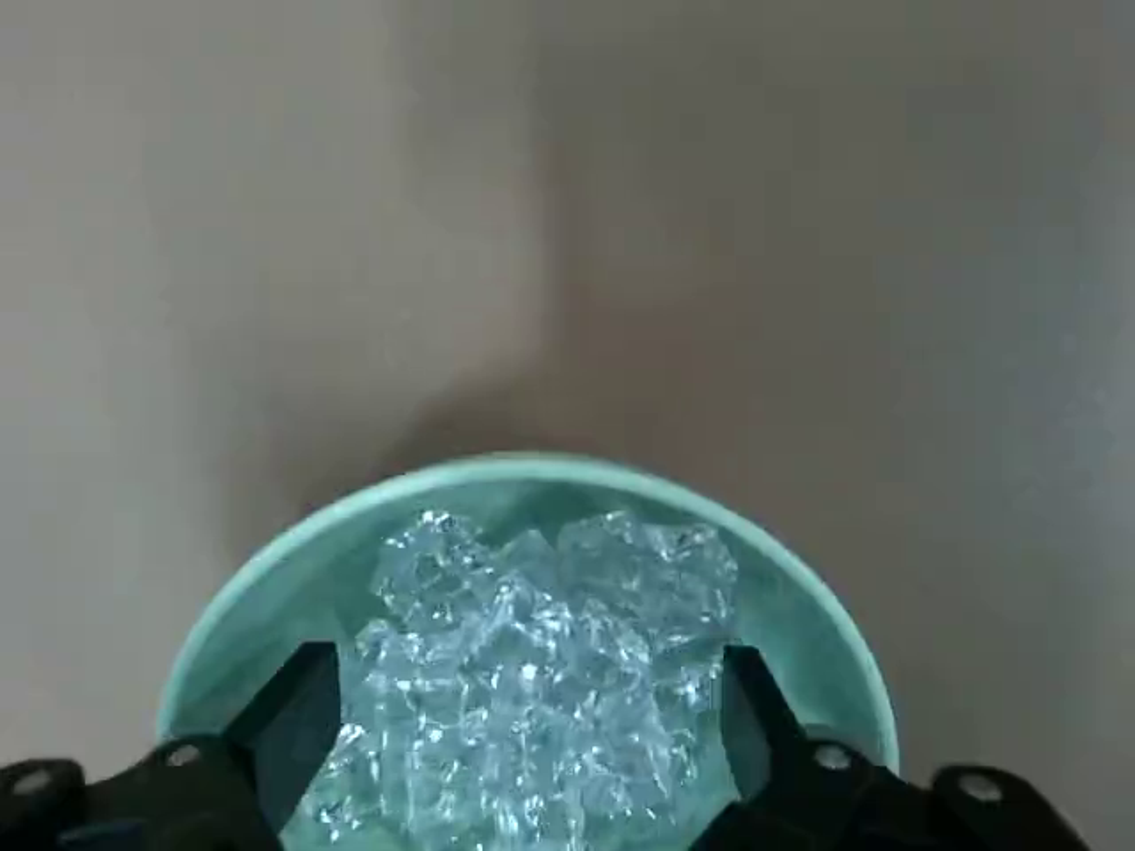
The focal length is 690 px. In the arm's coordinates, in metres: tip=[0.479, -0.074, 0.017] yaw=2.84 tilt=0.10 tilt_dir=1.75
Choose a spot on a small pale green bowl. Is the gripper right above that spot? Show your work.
Small pale green bowl: pixel (313, 571)
Where the gripper would land: (534, 658)
Offset right in the image ≈ -0.042 m
Offset up in the image ≈ 0.029 m
Image right, in the arm's axes = (cos(yaw), sin(yaw)) = (cos(2.84), sin(2.84)) = (-0.955, 0.297)
Image up, in the arm's axes = (-sin(yaw), cos(yaw)) = (-0.297, -0.955)
Move = offset right × image right + offset up × image up = -0.042 × (-0.955, 0.297) + 0.029 × (-0.297, -0.955) = (0.031, -0.040) m
Goal = tip + move = (0.479, -0.074) + (0.031, -0.040) = (0.510, -0.114) m
Distance to move = √(0.031² + (-0.040)²) = 0.051 m
Lined up (within 0.02 m)? 0.051 ≥ 0.02, so no
